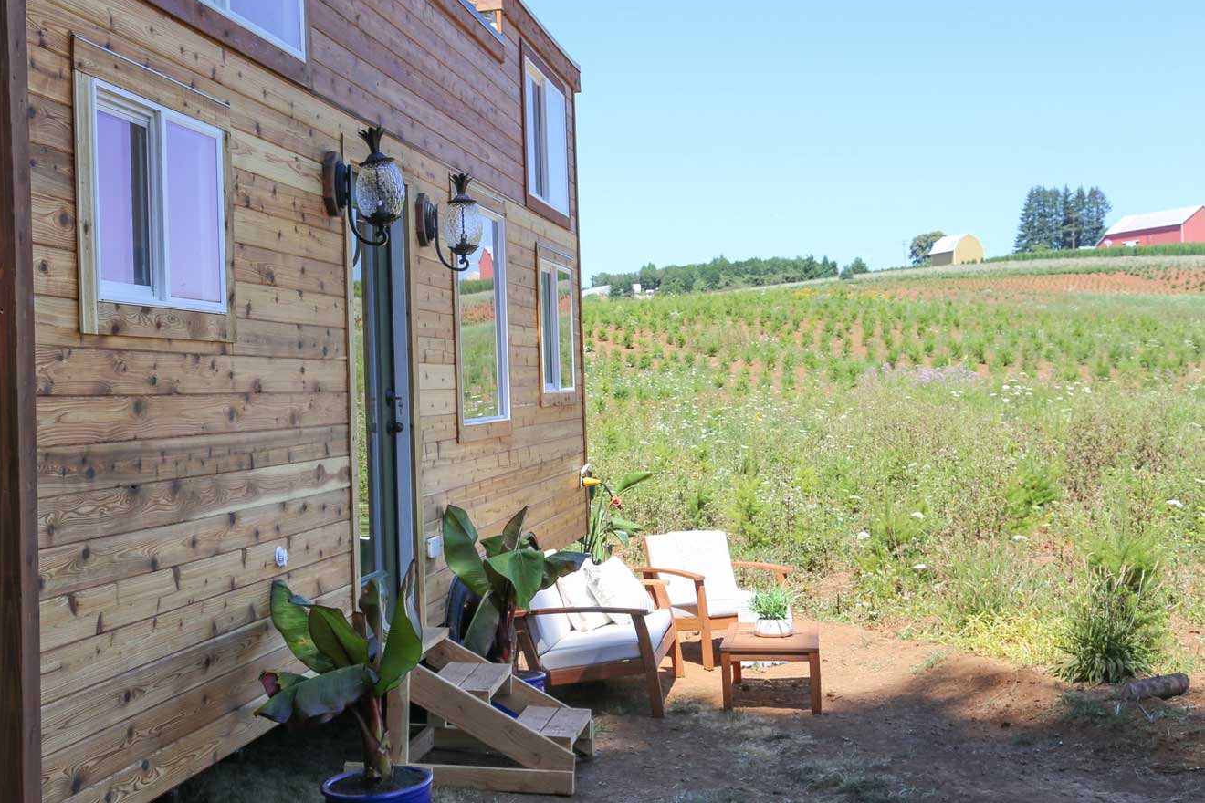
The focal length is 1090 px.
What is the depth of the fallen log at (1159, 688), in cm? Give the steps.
Edge pixels: (1120, 694), (1190, 683)
Actual size ≈ 38.7 cm
Size in the image = √((1190 - 1120)² + (694 - 683)²) = 71 px
Distance from the camera = focal length · actual size / size in the image = 1090 · 38.7 / 71 = 594.1 cm
